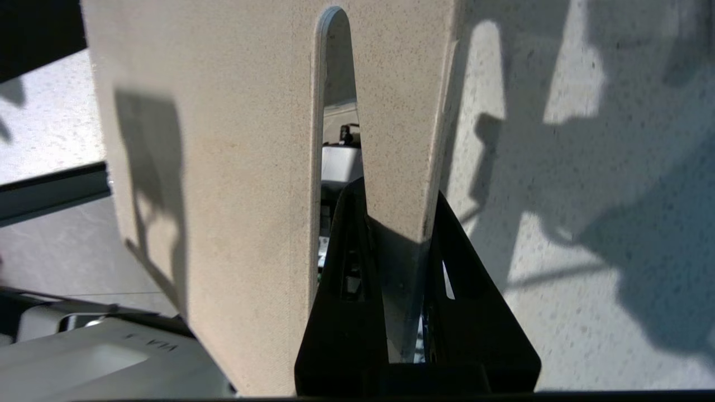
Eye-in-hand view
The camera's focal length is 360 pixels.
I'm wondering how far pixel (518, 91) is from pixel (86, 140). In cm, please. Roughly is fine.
39cm.
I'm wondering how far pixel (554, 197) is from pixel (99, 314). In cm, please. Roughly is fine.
45cm.
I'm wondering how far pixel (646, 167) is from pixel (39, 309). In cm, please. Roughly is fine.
56cm.
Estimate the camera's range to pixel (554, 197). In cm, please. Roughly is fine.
25cm.
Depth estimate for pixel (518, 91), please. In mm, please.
249mm.
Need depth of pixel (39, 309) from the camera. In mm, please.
380mm.
